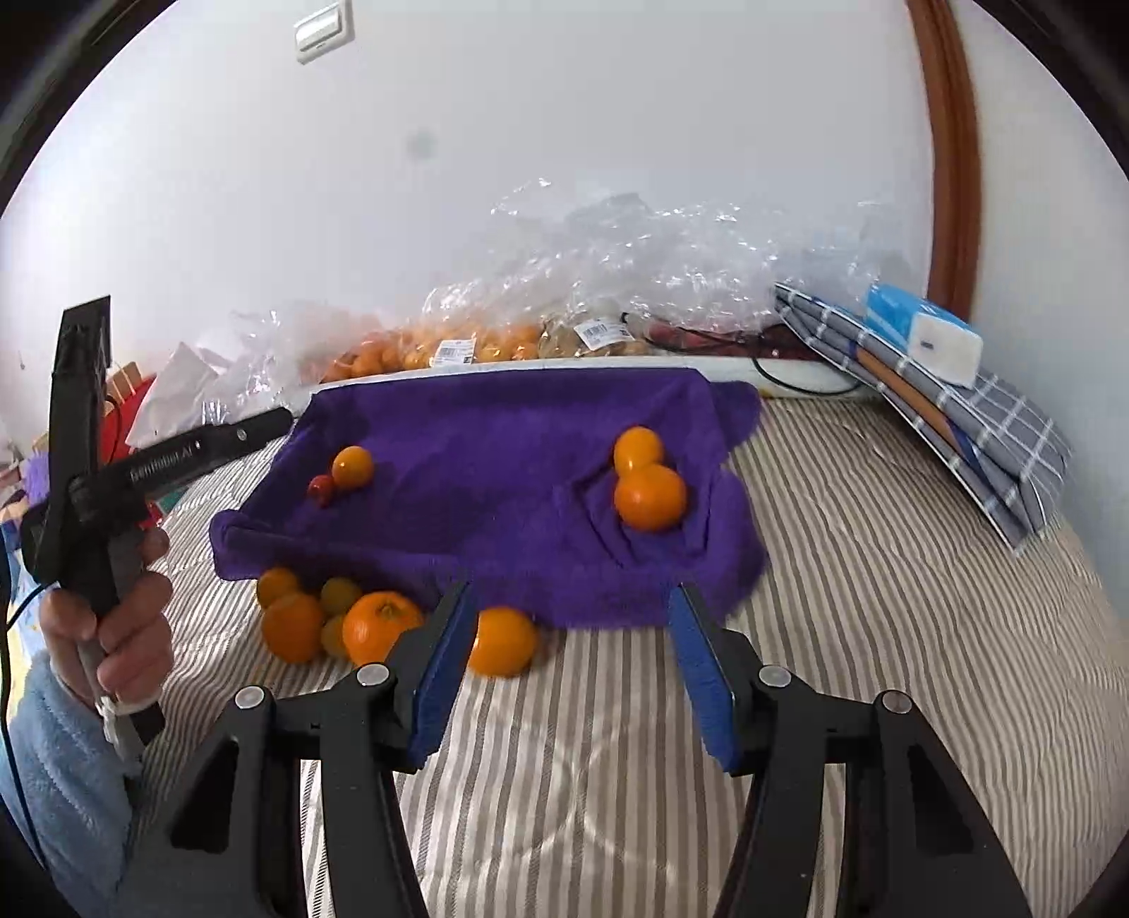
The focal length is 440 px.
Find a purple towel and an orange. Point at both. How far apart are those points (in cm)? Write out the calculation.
Purple towel: at (492, 486), depth ~ 29.6 cm
Orange: at (648, 498), depth ~ 22.9 cm
Difference in the image plane ~ 9.6 cm
Depth difference = 29.6 - 22.9 = 6.7 cm
Distance = sqrt(difference in the image plane**2 + depth difference**2) = sqrt(9.6**2 + 6.7**2) = 11.7 cm
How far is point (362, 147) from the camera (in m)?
0.379
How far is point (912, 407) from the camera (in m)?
0.253
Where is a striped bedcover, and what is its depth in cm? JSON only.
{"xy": [570, 791], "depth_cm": 14.4}
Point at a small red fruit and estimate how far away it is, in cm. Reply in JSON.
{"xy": [319, 489], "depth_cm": 29.0}
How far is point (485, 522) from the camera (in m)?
0.269
